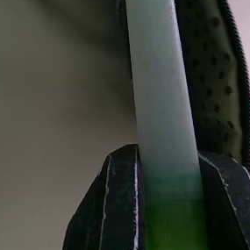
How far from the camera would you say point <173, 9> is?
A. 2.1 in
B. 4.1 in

B

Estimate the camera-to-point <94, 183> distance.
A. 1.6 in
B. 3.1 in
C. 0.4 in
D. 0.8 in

B

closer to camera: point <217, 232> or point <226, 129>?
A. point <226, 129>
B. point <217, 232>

B

